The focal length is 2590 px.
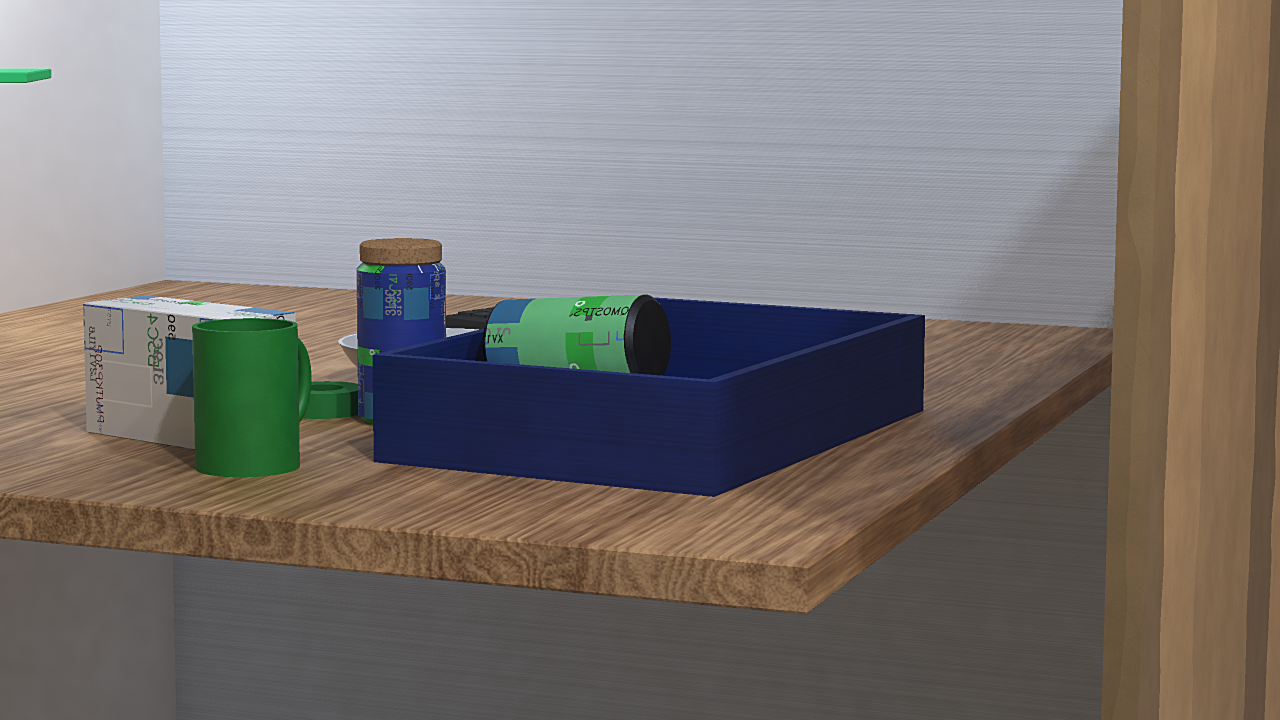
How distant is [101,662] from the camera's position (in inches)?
109.32

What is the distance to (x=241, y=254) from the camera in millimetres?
2817

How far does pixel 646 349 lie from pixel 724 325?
0.260 metres

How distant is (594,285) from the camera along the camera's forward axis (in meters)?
2.672

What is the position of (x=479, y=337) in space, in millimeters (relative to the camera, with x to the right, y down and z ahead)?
(-117, -16, 1888)

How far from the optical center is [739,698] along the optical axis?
267.6 cm

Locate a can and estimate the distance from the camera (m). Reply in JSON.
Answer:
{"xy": [580, 333], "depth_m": 1.811}

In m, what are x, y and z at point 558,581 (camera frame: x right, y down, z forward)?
(-0.048, 0.132, 1.538)

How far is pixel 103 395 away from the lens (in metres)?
1.883

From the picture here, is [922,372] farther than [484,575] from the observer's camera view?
Yes

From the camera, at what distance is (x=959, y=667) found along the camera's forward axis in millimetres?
2585

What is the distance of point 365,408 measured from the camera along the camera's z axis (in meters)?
1.930

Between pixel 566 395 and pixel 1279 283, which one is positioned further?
pixel 1279 283

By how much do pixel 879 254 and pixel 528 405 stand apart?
898 mm

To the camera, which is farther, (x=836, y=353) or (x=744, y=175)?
(x=744, y=175)

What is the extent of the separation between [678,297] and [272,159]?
48.4 centimetres

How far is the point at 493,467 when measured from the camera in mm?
1744

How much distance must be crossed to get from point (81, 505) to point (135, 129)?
1.193 meters
